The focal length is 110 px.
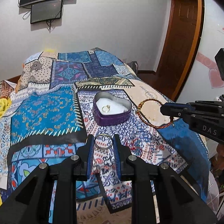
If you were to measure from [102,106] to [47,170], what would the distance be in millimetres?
213

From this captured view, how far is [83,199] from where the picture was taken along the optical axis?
123 millimetres

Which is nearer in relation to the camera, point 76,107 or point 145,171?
point 145,171

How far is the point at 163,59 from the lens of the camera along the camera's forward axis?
1.777 m

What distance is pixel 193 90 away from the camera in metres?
0.928

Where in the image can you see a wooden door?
(183, 43)

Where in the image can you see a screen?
[46, 10]

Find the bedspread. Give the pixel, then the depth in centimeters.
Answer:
(48, 110), 25.3 centimeters

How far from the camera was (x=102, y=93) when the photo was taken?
0.291 metres

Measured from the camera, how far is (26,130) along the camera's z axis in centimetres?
19.4

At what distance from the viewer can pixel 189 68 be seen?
89.1 centimetres

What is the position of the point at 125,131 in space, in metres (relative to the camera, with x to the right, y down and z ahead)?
(0.032, 0.044, 0.242)

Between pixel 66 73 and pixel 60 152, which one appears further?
pixel 66 73

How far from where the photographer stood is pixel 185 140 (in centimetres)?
21.0

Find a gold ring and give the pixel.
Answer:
(106, 108)

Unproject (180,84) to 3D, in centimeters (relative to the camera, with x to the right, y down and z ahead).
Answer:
(83.3, -33.0, 105.7)

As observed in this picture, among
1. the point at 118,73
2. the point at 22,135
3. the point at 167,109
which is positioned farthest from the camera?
the point at 118,73

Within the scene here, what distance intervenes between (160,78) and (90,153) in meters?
2.298

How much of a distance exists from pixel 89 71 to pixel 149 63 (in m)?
1.834

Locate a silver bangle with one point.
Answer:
(103, 141)

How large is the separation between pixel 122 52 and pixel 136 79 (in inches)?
49.07

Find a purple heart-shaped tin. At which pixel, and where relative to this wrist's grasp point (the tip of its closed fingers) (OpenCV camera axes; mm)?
(122, 116), offset (33, -24, 111)

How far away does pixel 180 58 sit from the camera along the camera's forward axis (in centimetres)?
140.8
